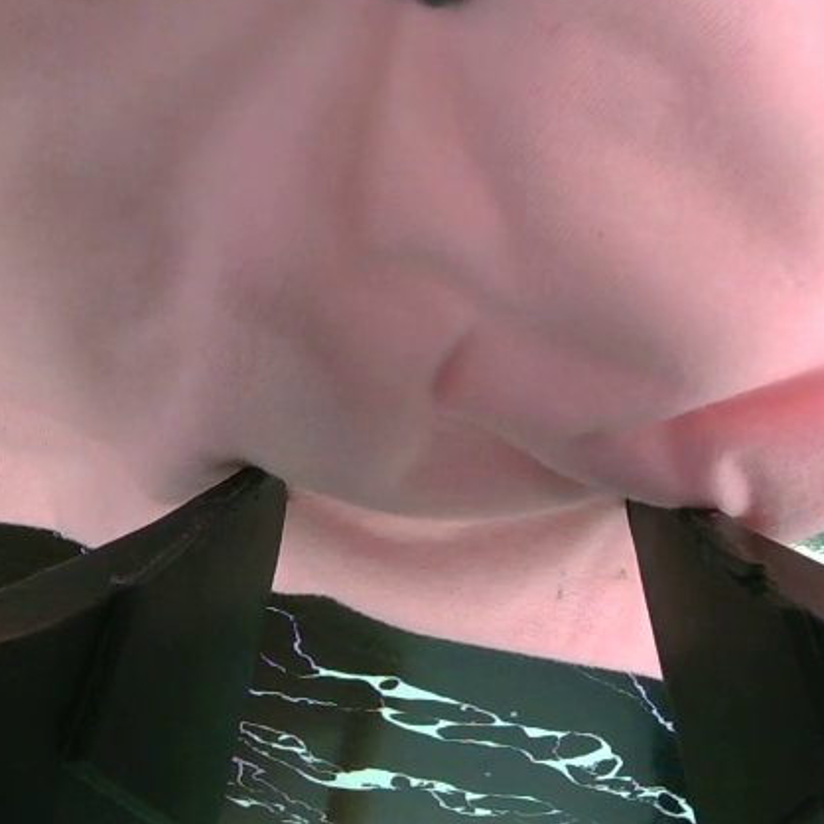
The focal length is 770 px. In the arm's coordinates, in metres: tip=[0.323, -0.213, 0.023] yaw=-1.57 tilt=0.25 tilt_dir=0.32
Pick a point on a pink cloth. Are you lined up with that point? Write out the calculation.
Pink cloth: at (631, 223)
Where the gripper would land: (456, 489)
Gap right in the image ≈ 0.025 m
Gap up in the image ≈ 0.061 m
Image right, in the arm's axes = (cos(yaw), sin(yaw)) = (cos(-1.57), sin(-1.57)) = (0.001, -1.000)
Image up, in the arm's axes = (-sin(yaw), cos(yaw)) = (1.000, 0.001)
Move = gap right · image right + gap up · image up = 0.025 · (0.001, -1.000) + 0.061 · (1.000, 0.001) = (0.061, -0.025) m
Goal = tip + move = (0.323, -0.213) + (0.061, -0.025) = (0.384, -0.238) m
Length of the move = √(0.061² + (-0.025)²) = 0.066 m
Lined up (within 0.02 m)? 0.066 ≥ 0.02, so no
